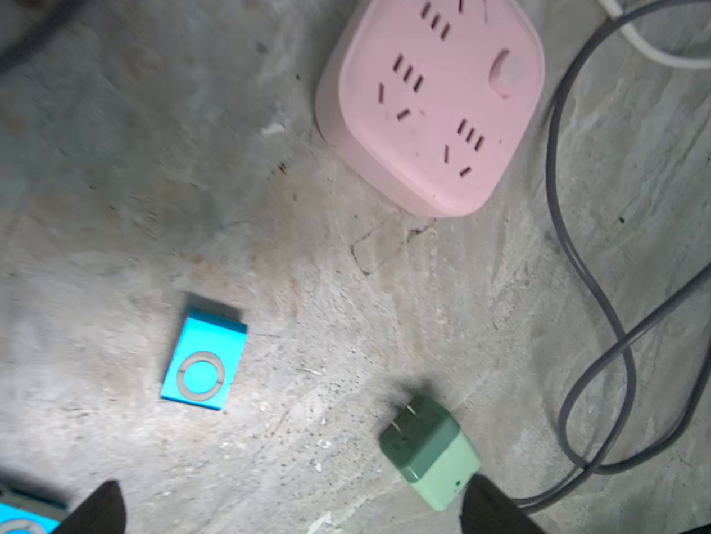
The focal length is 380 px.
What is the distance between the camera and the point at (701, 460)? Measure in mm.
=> Estimated at 398 millimetres.
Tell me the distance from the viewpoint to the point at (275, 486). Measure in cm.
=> The camera is 19.8 centimetres from the point at (275, 486).
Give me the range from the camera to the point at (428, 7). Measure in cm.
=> Somewhere near 17.2 centimetres.
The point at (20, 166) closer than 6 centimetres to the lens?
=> Nope.
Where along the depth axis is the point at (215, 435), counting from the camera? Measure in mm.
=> Close to 179 millimetres.
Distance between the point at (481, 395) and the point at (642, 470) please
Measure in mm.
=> It's about 202 millimetres.
